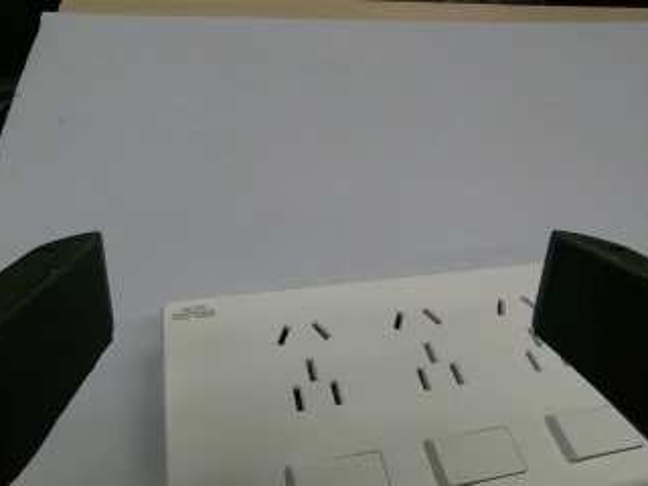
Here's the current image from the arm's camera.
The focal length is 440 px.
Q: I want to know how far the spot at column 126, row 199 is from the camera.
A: about 219 mm
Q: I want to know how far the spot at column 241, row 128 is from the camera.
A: about 270 mm
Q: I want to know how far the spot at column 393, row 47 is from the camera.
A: about 369 mm
